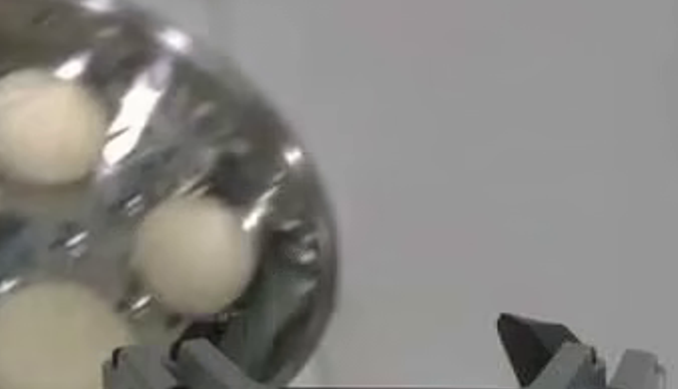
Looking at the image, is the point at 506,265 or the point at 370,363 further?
the point at 370,363

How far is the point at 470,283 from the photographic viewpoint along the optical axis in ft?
1.646

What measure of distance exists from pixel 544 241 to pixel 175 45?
297mm

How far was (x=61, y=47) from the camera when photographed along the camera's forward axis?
45.8 centimetres

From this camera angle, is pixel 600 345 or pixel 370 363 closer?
pixel 600 345

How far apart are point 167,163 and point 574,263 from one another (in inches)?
11.17

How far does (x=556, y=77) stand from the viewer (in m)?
0.457

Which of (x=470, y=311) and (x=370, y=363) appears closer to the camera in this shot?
(x=470, y=311)

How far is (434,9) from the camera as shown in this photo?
1.899ft

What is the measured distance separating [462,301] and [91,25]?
341mm

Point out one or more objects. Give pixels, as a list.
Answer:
- steamer (287, 213)

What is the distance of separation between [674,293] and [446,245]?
191 mm

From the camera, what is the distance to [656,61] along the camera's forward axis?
397mm

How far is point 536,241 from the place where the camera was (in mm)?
455

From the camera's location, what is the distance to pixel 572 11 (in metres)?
0.453

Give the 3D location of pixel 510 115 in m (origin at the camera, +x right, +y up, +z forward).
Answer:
(0.129, 0.059, 0.488)

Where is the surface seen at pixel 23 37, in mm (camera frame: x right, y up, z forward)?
(-216, 108, 445)

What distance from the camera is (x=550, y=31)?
46.8cm
